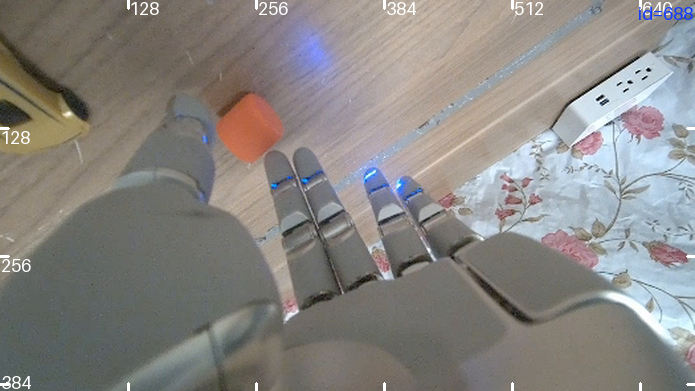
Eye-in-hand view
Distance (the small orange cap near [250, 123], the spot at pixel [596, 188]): 21.1 inches
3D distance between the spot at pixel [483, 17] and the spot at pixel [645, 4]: 9.8 inches
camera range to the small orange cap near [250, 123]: 6.1 inches
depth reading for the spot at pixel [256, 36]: 5.7 inches
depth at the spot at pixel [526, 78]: 12.2 inches
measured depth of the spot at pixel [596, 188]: 17.9 inches
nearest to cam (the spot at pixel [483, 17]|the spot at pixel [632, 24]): the spot at pixel [483, 17]
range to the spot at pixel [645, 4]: 12.0 inches
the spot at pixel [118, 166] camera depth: 6.5 inches
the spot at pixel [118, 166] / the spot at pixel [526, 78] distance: 14.1 inches
